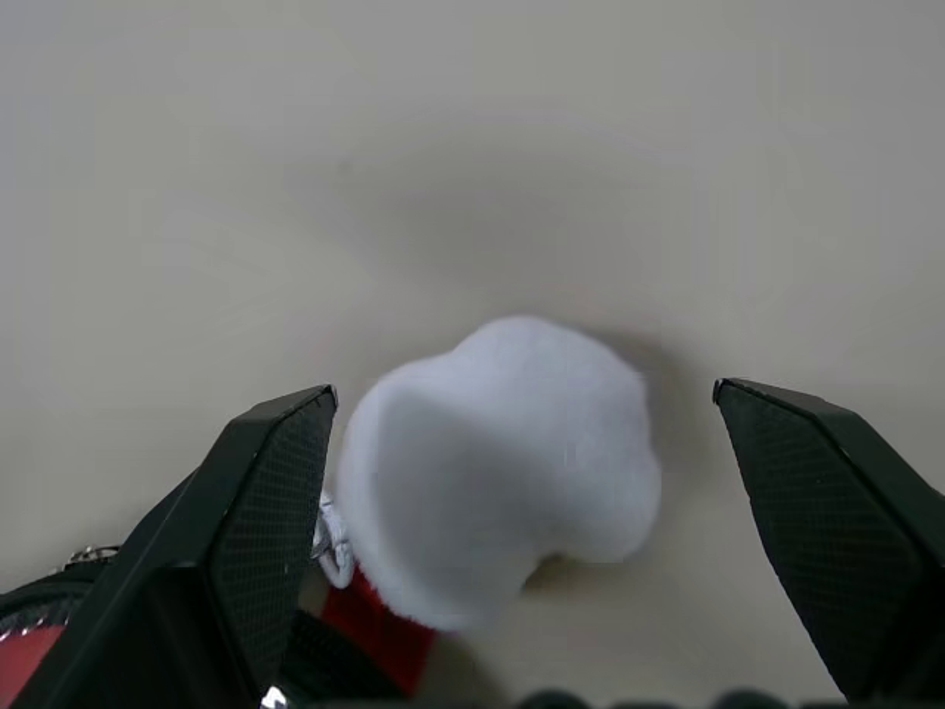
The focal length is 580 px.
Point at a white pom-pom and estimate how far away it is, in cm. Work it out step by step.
Position in the image: (502, 466)
Endpoints: (349, 539), (645, 398)
Apparent size = √((645 - 349)² + (539 - 398)²) = 328 px
Real size ≈ 6.3 cm
Distance from the camera = focal length × real size / apparent size = 580 × 6.3 / 328 = 11.1 cm
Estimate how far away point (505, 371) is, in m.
0.112
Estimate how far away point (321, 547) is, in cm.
11.2
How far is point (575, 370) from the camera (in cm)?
11.2
